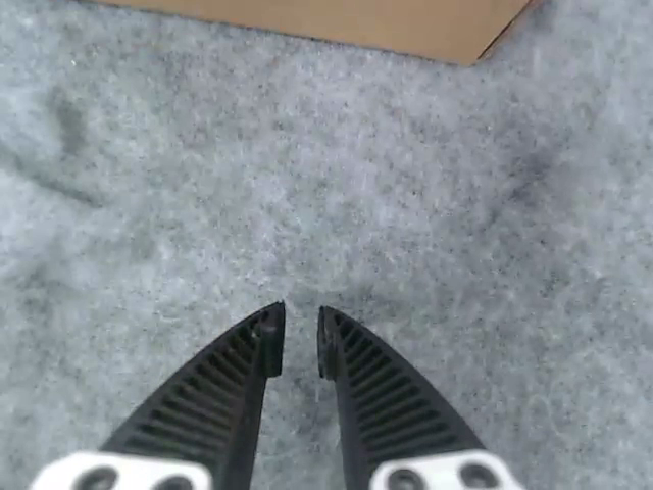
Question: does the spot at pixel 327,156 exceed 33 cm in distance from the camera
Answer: no

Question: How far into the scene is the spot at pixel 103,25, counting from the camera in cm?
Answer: 17.8 cm

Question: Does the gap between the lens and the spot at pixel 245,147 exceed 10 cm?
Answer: yes

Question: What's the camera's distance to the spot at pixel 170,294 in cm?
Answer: 17.2 cm

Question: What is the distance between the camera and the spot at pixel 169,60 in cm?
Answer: 18.1 cm

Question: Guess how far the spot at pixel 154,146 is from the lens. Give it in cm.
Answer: 17.8 cm

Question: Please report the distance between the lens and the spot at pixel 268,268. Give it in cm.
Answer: 17.8 cm

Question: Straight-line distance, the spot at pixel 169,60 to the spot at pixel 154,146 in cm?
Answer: 3.5 cm

